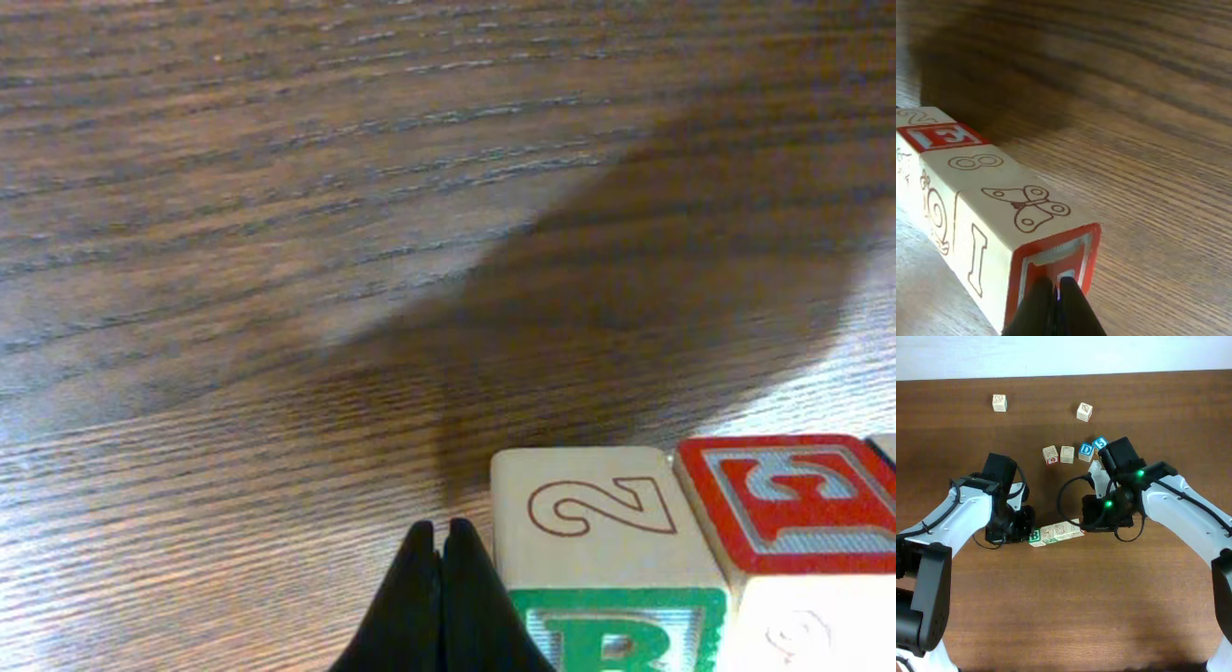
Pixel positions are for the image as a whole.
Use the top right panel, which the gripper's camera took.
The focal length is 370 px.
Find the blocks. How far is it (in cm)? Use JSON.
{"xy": [989, 211], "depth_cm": 9.8}
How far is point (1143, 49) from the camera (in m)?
0.13
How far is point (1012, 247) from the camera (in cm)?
8.6
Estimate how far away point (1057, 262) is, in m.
0.10
